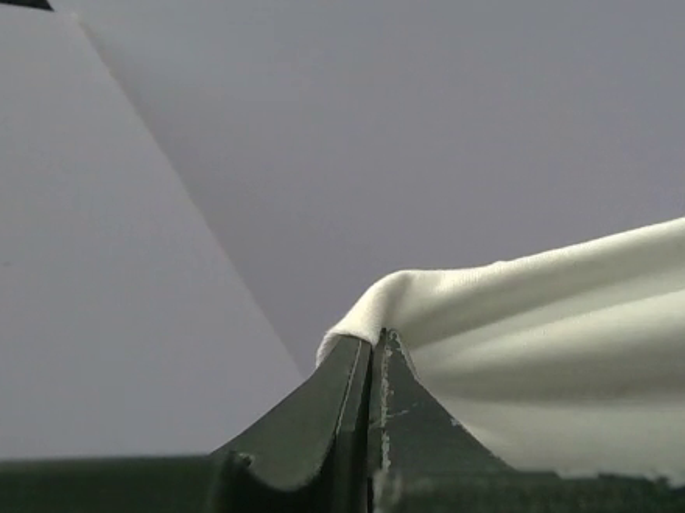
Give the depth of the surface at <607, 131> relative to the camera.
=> 20.9 in.
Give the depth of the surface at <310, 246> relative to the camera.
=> 26.3 in.
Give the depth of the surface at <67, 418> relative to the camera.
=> 19.9 in.
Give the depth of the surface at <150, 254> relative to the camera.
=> 24.7 in.
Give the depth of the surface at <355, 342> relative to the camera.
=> 5.1 in.
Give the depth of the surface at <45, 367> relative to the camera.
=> 20.1 in.
